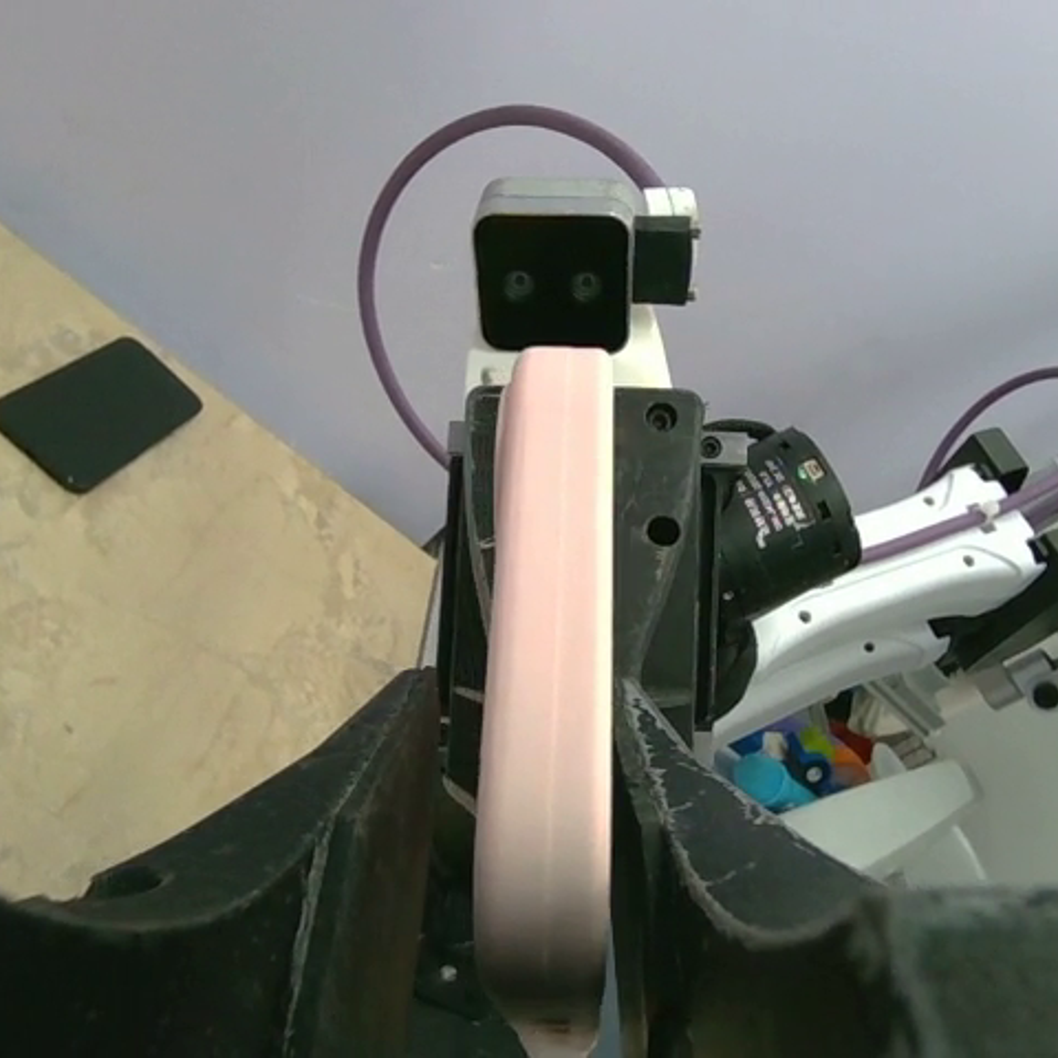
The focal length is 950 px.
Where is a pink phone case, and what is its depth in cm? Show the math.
Position in the image: (543, 805)
Opposite edges: (485, 694), (611, 695)
Apparent size = √((611 - 485)² + (695 - 694)²) = 126 px
Physical size ≈ 1.3 cm
Distance = focal length · physical size / apparent size = 950 · 1.3 / 126 = 9.8 cm
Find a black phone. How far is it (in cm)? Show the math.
Position in the image: (89, 417)
Opposite edges: (63, 366), (130, 461)
Apparent size = √((130 - 63)² + (461 - 366)²) = 116 px
Physical size ≈ 7.5 cm
Distance = focal length · physical size / apparent size = 950 · 7.5 / 116 = 61.4 cm
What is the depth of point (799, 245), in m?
0.666
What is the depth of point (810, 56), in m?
0.597
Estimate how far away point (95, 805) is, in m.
0.451
